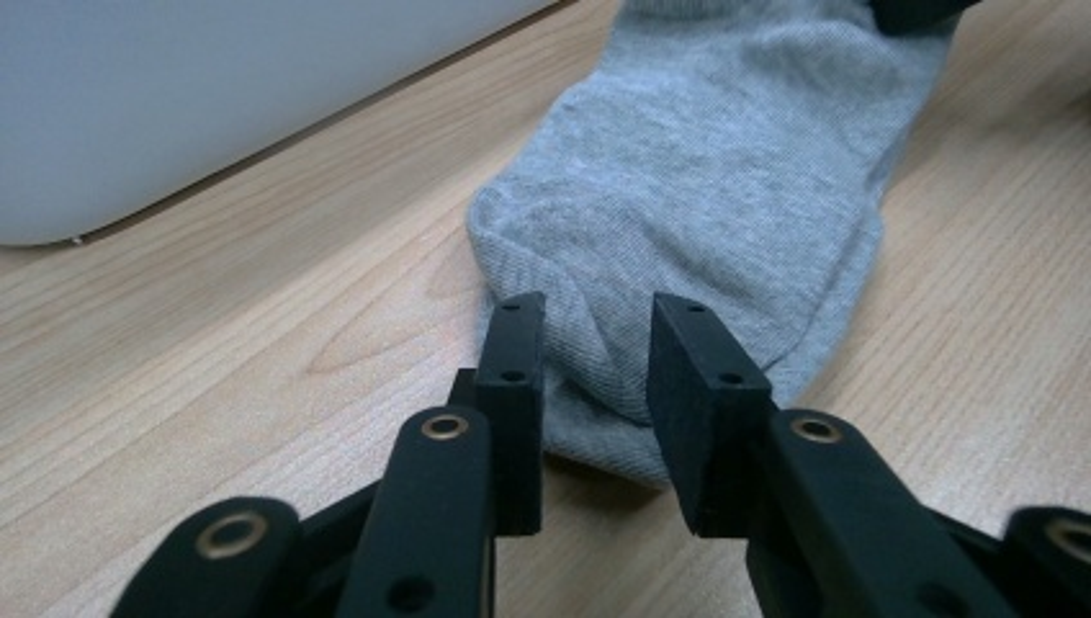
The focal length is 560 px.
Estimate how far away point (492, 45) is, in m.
0.19
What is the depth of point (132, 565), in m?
0.10
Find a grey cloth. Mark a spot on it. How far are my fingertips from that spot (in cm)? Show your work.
Where the fingertips would meet: pixel (593, 346), depth ~ 11.4 cm
Grey cloth: pixel (690, 186), depth ~ 12.5 cm
Forward = object depth - fingertip depth = 12.5 - 11.4 = 1.1 cm
Right of the fingertips ~ 2.3 cm
Down from the fingertips ~ -3.5 cm
Straight-line distance = sqrt(forward**2 + right**2 + down**2) = sqrt(1.1**2 + 2.3**2 + (-3.5)**2) = 4.3 cm
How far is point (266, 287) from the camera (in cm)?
13.3
